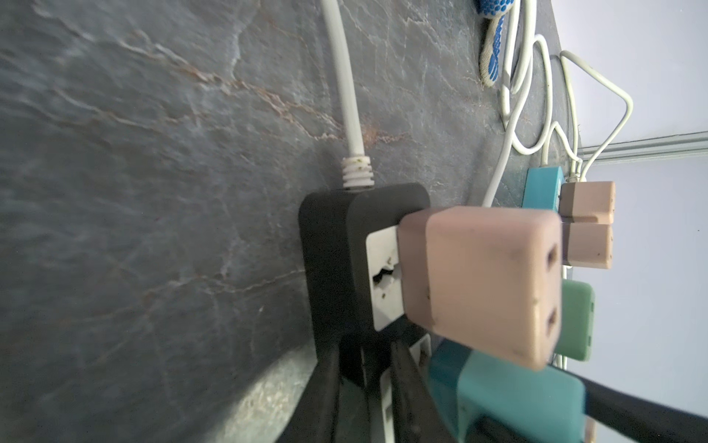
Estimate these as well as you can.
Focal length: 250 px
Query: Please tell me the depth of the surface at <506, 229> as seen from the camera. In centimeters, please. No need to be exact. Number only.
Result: 7
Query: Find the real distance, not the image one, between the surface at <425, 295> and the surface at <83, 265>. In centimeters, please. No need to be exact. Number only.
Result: 10
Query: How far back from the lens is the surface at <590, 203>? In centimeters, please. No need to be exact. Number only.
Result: 27
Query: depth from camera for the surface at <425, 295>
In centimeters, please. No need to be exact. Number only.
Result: 9
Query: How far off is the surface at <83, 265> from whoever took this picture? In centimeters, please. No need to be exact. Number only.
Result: 6
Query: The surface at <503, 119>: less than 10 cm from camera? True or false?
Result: false
